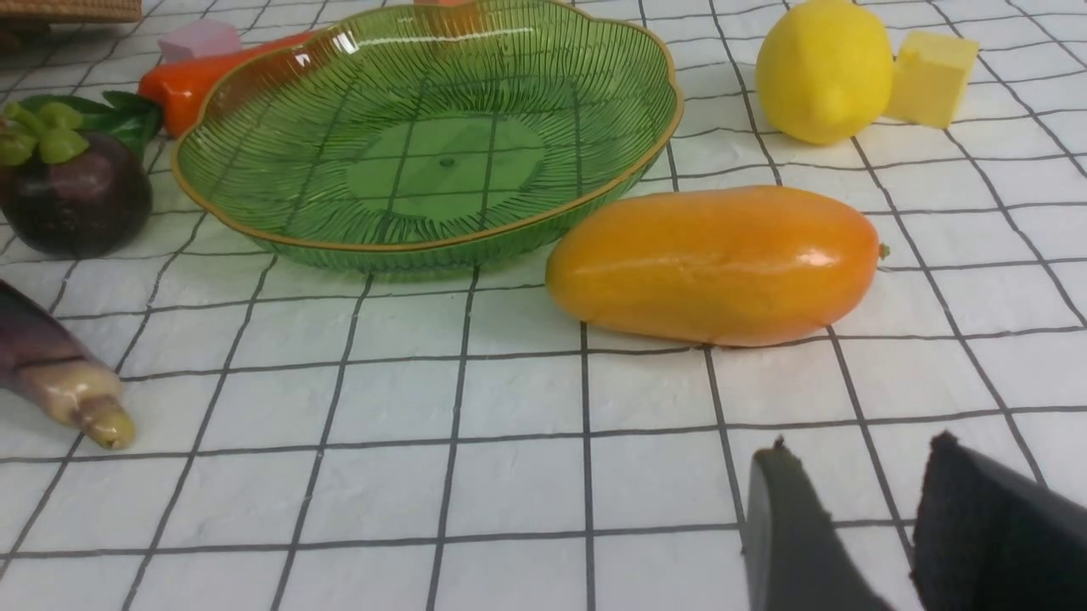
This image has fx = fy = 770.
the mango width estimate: 0.056 m
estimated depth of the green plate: 0.301 m
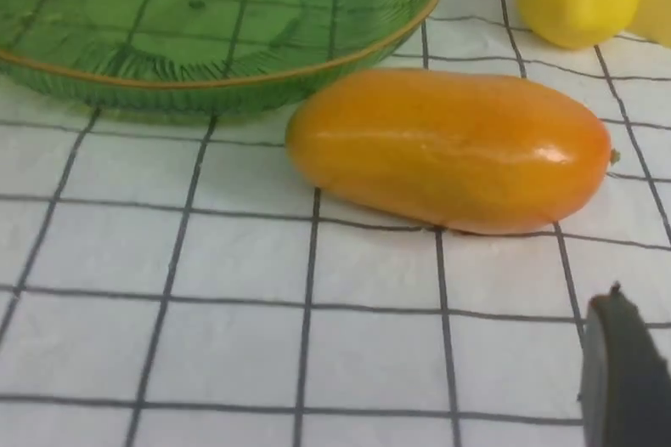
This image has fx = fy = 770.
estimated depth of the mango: 0.265 m
